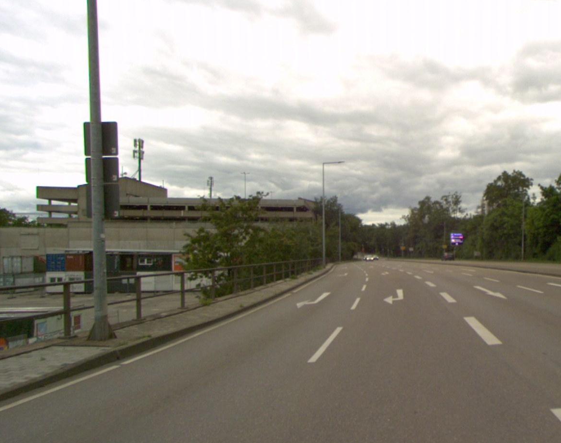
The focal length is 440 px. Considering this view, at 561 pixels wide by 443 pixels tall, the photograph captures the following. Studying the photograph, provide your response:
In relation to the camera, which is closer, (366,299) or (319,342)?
(319,342)

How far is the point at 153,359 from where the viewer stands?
8.67 meters

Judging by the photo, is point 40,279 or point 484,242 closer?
point 484,242

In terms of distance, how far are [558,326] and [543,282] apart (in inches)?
495

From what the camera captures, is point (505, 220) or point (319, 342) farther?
point (505, 220)

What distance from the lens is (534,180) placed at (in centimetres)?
5802

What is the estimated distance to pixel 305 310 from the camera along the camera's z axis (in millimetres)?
13766

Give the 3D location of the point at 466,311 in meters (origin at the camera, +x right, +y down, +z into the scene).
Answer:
(5.31, 2.58, 11.61)

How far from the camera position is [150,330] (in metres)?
10.7

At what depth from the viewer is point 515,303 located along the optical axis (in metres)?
12.6

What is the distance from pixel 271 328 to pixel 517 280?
15851 mm

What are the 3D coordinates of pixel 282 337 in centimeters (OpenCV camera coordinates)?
(13, 248, 969)

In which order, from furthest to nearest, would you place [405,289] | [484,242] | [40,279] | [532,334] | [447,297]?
1. [40,279]
2. [484,242]
3. [405,289]
4. [447,297]
5. [532,334]

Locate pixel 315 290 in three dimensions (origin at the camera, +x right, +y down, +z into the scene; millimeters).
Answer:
(1747, 3199, 20640)

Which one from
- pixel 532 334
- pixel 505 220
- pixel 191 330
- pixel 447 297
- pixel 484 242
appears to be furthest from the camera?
pixel 484 242

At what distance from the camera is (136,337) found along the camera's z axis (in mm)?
10025

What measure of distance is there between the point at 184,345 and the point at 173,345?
0.20 m

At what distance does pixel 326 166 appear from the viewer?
4713 centimetres

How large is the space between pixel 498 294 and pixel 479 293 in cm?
85

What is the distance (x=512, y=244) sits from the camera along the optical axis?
1977 inches

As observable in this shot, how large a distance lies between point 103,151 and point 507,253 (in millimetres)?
55507

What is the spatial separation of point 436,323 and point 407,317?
88 cm

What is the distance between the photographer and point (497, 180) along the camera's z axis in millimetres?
60165
